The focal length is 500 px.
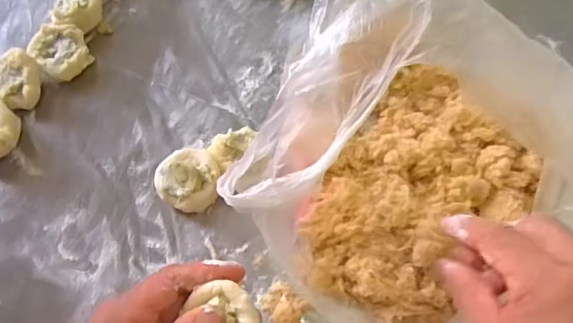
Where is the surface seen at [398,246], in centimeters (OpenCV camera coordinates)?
(7.6, 6.0, 36.9)

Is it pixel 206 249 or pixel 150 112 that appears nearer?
pixel 206 249

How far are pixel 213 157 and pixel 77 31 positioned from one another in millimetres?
169

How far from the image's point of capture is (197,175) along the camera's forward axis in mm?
381

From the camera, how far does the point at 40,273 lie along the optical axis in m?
0.359

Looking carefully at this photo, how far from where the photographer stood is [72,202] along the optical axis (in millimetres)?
383

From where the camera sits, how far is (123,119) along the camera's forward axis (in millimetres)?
421

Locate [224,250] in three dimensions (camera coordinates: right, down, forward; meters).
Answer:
(-0.050, 0.070, 0.387)

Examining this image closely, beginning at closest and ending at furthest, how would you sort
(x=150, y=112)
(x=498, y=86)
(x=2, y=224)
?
1. (x=498, y=86)
2. (x=2, y=224)
3. (x=150, y=112)

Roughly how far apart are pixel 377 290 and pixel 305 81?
150 millimetres

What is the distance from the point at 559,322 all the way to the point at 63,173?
1.125 ft

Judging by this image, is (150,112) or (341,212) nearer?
(341,212)

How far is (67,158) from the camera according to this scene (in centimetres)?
39.5

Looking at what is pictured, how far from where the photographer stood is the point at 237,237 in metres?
0.396

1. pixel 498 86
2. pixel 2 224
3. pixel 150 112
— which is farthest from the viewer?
pixel 150 112

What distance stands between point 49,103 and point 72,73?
0.033 metres

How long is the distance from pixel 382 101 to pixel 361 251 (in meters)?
0.139

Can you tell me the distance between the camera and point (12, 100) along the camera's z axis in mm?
395

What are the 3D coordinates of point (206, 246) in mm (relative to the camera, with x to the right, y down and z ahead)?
(-64, 67, 386)

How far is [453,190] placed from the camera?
0.388 m

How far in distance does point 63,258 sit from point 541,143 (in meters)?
0.337

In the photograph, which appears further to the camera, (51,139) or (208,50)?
(208,50)

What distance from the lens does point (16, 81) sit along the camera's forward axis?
1.274 ft
